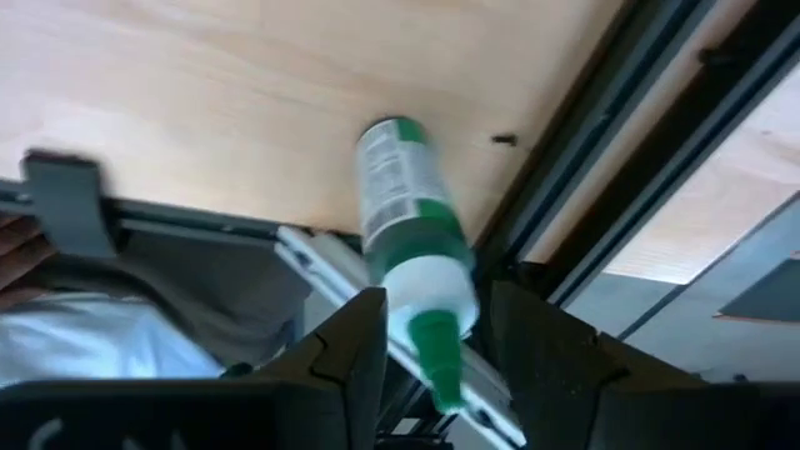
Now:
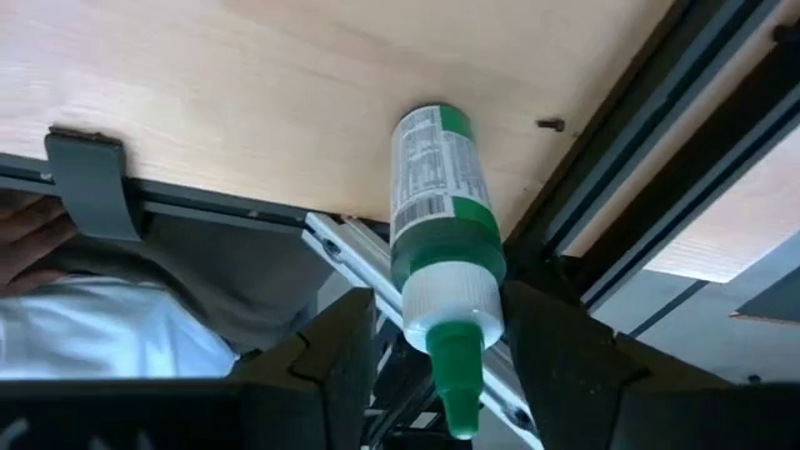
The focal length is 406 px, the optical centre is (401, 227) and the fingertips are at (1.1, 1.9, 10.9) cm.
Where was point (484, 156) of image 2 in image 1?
[444, 169]
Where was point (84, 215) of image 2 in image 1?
[62, 233]
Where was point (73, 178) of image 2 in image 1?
[50, 198]
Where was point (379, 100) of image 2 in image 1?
[342, 119]
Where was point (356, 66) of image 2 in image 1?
[320, 90]
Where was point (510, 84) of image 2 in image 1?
[465, 103]
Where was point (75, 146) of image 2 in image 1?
[54, 168]
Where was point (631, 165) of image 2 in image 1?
[580, 175]
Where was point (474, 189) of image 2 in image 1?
[435, 189]
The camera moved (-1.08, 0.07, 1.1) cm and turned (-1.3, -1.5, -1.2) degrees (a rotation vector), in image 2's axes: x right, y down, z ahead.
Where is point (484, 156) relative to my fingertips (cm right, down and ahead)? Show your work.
Same point in image 1: (444, 169)
Lens distortion: small
With the camera's turn undone = (444, 169) rotated by (1.3, 1.5, 1.2) degrees = (456, 160)
Parallax in x = 456 - 484 = -28 px
Pixels from centre = 456 - 401 = 55 px
Depth = (focal length * move right - pixels from centre * move ahead) / parallax = (406 * (-1.08) - 55 * 1.1) / (-28) = (-438.48 - 60.5) / (-28) = -498.98 / (-28) = 17.8 cm
Right of the camera = (x - centre x) * depth / focal length = (484 - 401) * 17.8 / 406 = 3.6 cm
Down from the camera = (y - centre y) * depth / focal length = (156 - 227) * 17.8 / 406 = -3.1 cm
Offset = (right, down, depth) - fingertips = (3.6, -3.1, 17.8) - (1.1, 1.9, 10.9) = (2.5, -5.0, 6.9) cm
Is that point where the fingertips would close? no
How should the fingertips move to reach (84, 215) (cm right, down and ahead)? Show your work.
Same point in image 1: (62, 233)
Lens distortion: small
With the camera's turn undone = (62, 233) rotated by (1.3, 1.5, 1.2) degrees = (80, 217)
Parallax in x = 80 - 84 = -4 px, too small to triangulate
Estimated depth ~ 16.8 cm
Right of the camera ~ -13.3 cm
Down from the camera ~ -0.5 cm
Offset = (right, down, depth) - fingertips = (-13.3, -0.5, 16.8) - (1.1, 1.9, 10.9) = (-14.4, -2.4, 5.9) cm
Is that point where the fingertips would close? no
